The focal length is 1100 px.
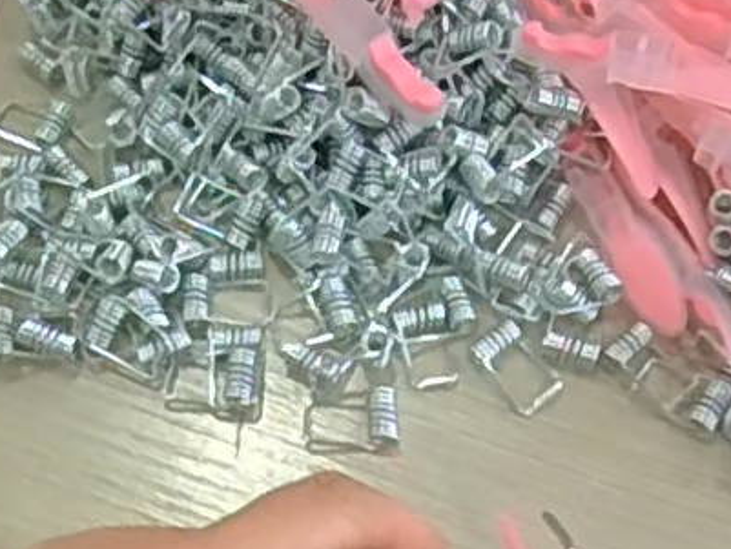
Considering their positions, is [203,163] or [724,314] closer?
[724,314]

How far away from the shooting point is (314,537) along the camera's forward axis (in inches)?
7.94

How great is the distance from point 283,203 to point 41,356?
2.99 inches

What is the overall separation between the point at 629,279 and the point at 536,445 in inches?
2.02

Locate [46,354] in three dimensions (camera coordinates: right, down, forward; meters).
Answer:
(-0.082, 0.021, 0.284)

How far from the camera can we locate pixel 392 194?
0.982 feet

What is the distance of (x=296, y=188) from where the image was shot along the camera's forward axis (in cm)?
30.6

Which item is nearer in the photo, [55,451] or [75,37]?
[55,451]

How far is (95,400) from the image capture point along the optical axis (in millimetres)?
282

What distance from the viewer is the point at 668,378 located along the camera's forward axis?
283 millimetres

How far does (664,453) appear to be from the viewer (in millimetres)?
273

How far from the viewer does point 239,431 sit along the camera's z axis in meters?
0.278

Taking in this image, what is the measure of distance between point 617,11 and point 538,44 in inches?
1.24

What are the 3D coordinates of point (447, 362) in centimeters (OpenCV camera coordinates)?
(2.1, 2.3, 28.5)

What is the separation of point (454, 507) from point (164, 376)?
0.264ft

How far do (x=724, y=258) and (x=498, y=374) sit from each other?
0.221 feet

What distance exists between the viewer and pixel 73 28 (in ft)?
1.104

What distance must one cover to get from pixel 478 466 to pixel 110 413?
0.094 m

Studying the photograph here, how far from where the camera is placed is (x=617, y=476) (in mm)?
271

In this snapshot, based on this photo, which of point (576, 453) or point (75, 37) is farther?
point (75, 37)

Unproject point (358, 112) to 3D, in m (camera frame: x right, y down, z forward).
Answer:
(-0.002, -0.044, 0.297)
